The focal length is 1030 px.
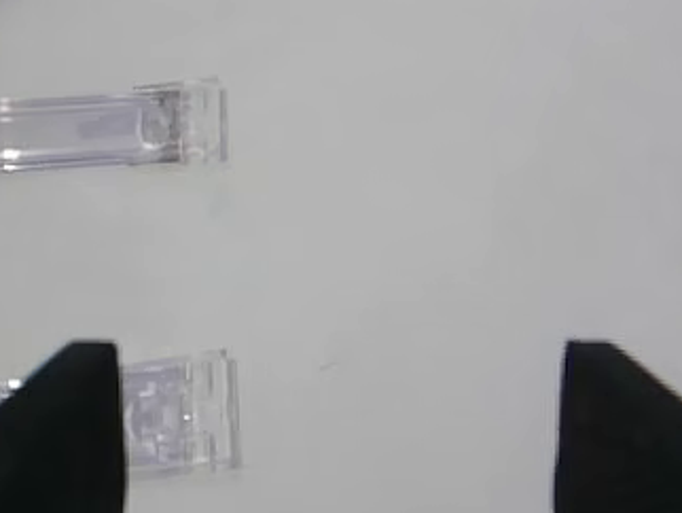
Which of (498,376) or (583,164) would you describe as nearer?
(498,376)

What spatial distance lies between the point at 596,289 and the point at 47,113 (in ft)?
0.666

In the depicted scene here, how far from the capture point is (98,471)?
0.110 metres

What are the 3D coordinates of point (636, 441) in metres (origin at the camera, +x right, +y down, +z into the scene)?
(0.028, 0.017, 0.098)

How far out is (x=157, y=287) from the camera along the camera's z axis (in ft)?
1.101

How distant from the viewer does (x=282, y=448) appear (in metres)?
0.308

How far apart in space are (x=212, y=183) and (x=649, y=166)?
0.517 ft

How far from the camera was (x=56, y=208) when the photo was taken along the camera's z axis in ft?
1.152

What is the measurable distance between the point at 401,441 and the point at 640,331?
89mm

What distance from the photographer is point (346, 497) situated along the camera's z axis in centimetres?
30.2

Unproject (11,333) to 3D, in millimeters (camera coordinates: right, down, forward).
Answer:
(-102, 24, 324)

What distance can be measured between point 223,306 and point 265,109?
8.5 cm

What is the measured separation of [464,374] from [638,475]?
8.90 inches

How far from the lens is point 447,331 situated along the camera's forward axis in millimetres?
331

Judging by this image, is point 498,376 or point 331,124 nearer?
point 498,376

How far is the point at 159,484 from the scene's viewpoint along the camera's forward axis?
300 mm

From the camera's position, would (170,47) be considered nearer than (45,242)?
No

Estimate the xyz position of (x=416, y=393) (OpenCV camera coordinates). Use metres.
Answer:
(0.023, 0.042, 0.319)

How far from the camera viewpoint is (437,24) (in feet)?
1.343

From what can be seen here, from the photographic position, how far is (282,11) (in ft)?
1.339

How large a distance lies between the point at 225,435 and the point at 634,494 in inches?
8.70
